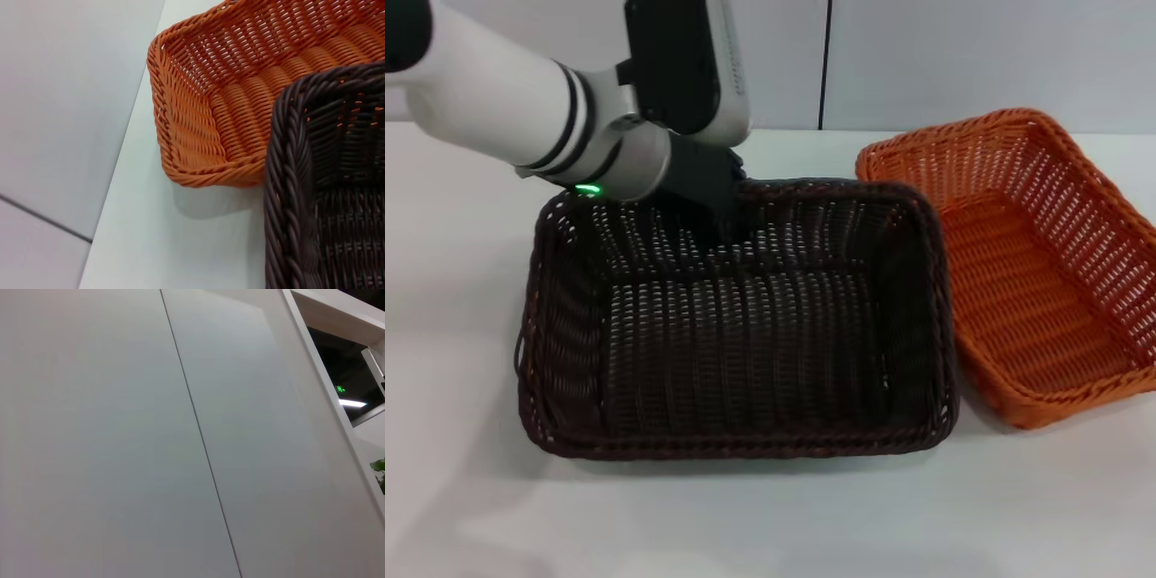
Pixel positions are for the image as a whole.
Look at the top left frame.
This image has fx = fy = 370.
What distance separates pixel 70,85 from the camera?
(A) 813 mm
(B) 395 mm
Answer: (B) 395 mm
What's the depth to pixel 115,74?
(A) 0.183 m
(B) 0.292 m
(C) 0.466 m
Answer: (C) 0.466 m
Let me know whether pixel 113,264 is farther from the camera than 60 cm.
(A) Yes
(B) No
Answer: (B) No
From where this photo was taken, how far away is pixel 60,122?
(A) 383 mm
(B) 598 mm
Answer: (A) 383 mm
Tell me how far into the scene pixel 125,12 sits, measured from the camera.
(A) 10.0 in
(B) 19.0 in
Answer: (B) 19.0 in
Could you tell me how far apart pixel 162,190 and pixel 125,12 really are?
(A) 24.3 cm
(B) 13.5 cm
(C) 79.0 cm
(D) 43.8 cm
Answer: (A) 24.3 cm
